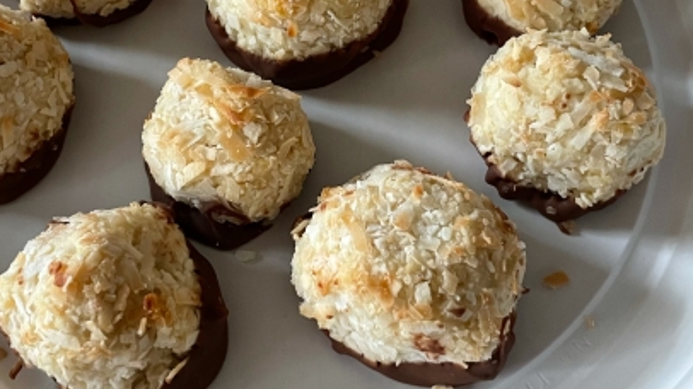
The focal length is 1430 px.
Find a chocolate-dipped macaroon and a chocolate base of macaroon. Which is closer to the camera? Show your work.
Chocolate-dipped macaroon: at (412, 275), depth: about 29.9 cm
Chocolate base of macaroon: at (318, 62), depth: about 34.3 cm
Depths: 29.9 < 34.3
Closer: chocolate-dipped macaroon
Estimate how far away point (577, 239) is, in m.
0.334
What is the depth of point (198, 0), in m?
0.363
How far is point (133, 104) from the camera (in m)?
0.352
